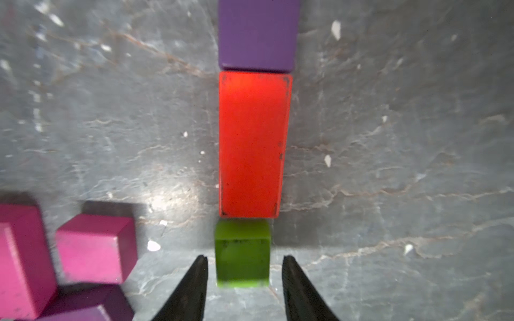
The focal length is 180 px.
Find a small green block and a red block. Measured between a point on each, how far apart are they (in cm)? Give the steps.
Small green block: pixel (242, 252), depth: about 9.2 cm
Red block: pixel (253, 144), depth: about 7.7 cm
Offset in the image plane: about 5.0 cm
Depth offset = 9.2 - 7.7 = 1.5 cm
Straight-line distance = sqrt(offset in the image plane^2 + depth offset^2) = sqrt(5.0^2 + 1.5^2) = 5.2 cm
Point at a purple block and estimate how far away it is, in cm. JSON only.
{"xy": [257, 36], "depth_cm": 6.6}
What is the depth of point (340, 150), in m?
0.095
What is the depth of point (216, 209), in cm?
10.2
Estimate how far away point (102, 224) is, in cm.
9.4
